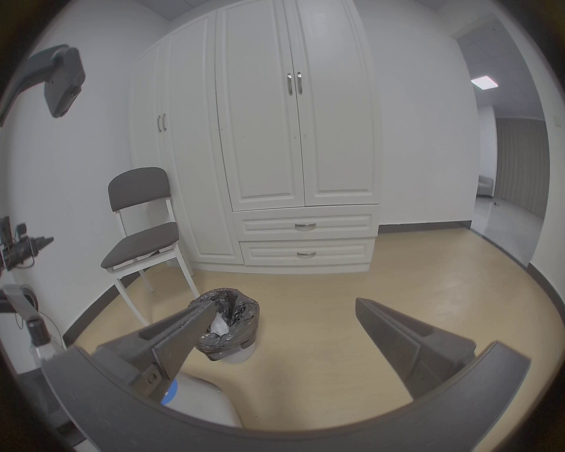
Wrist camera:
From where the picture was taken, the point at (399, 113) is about 910 millimeters away.
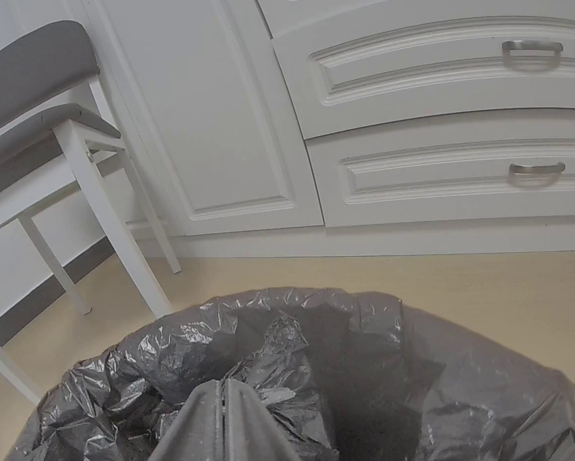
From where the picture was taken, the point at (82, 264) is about 860 millimeters away.
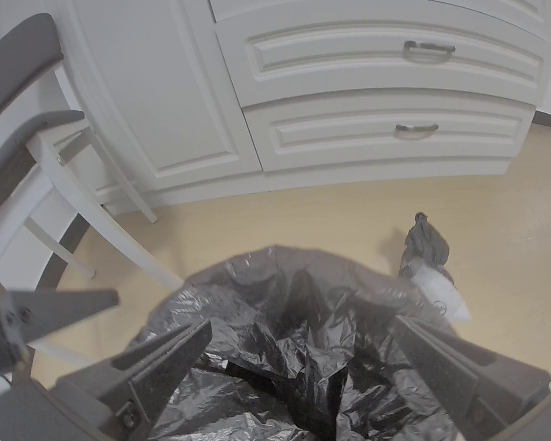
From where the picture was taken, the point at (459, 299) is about 211 millimeters away.
